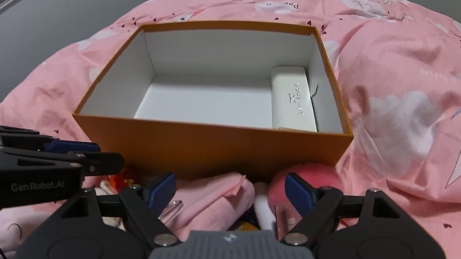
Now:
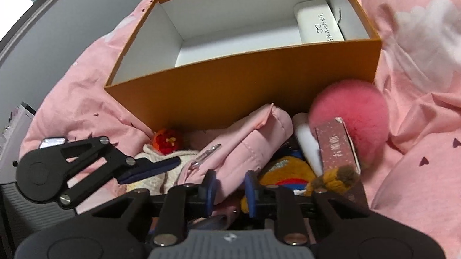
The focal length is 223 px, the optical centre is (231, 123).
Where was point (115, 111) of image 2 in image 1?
[76, 133]
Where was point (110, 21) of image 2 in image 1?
[88, 23]
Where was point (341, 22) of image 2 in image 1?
[315, 97]
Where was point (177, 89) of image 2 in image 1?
[146, 138]
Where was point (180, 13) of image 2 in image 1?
[161, 47]
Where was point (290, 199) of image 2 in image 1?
on the gripper
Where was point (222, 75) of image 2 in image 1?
[194, 138]
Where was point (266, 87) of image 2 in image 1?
[234, 157]
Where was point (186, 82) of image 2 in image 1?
[157, 135]
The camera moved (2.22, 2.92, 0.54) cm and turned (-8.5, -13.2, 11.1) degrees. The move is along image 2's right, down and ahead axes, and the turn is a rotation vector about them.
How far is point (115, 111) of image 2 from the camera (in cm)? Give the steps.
In image 1: (76, 133)
Lens distortion: too large to triangulate
Estimated depth ≈ 33.9 cm
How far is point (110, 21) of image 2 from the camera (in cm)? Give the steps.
In image 1: (88, 23)
Lens distortion: too large to triangulate
Estimated depth ≈ 133.6 cm
